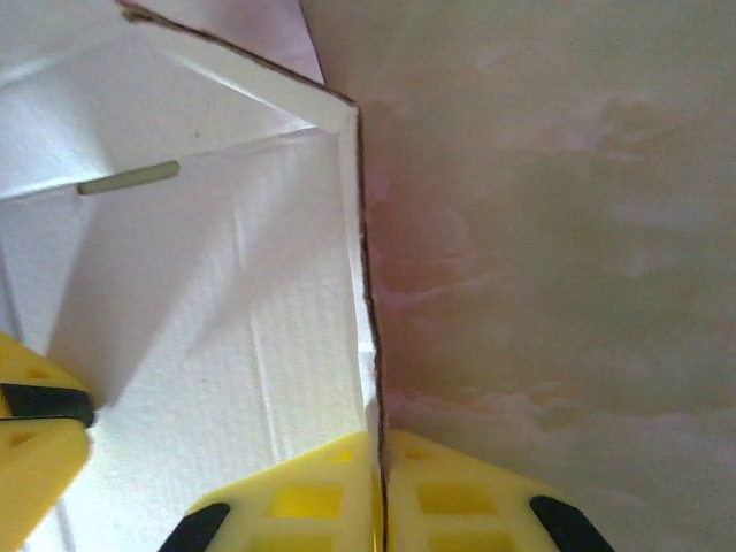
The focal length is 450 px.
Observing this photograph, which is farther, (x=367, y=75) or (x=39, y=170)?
(x=39, y=170)

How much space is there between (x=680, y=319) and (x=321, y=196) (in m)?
0.07

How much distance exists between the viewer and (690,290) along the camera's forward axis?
71mm

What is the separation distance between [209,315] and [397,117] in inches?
2.62

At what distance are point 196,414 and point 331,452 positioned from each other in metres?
0.06

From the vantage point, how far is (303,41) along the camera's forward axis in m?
0.09

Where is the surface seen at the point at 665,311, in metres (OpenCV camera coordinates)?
(0.048, 0.006, 0.073)

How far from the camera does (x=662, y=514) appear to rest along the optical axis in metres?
0.08

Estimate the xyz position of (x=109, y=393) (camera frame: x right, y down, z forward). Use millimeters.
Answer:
(-79, 36, 135)

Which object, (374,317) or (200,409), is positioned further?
(200,409)

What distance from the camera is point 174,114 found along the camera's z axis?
10.5 cm

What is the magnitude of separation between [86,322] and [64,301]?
0.01 metres

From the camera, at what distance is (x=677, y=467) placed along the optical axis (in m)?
0.08

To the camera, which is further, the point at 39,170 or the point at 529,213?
the point at 39,170

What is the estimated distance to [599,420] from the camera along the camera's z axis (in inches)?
3.15

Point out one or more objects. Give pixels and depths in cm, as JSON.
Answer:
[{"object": "mottled olive tabletop", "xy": [576, 231], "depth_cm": 7.6}, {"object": "paper box", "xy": [230, 334], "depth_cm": 11.1}]

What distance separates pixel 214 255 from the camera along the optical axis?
10.8cm

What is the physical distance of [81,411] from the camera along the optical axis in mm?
132
